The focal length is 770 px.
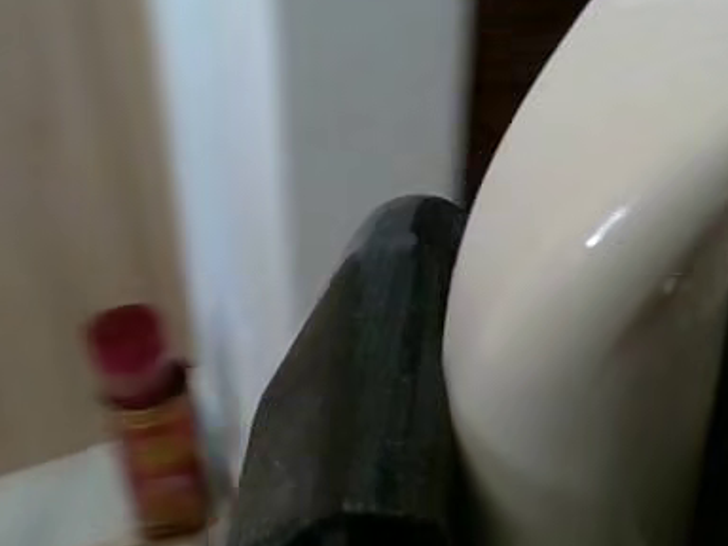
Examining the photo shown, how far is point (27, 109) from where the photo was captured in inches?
33.51

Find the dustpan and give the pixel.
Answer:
(660,171)

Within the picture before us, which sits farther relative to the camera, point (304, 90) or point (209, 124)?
point (209, 124)

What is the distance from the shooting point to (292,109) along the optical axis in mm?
536

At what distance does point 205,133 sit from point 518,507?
2.419 feet

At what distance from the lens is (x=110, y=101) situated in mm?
864

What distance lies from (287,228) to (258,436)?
540 millimetres

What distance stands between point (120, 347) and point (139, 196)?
195 millimetres

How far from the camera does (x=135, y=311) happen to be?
0.846 m

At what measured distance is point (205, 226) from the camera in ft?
2.755

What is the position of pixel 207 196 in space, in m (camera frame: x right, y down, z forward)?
(-0.157, -0.079, 0.804)

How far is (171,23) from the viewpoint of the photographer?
780 mm

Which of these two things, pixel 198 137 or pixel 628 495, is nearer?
pixel 628 495

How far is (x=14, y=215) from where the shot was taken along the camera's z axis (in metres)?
0.897

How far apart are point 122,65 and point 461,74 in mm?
442

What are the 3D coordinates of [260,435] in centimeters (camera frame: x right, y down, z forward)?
(-0.8, 1.3, 6.4)

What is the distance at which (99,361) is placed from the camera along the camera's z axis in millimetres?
817
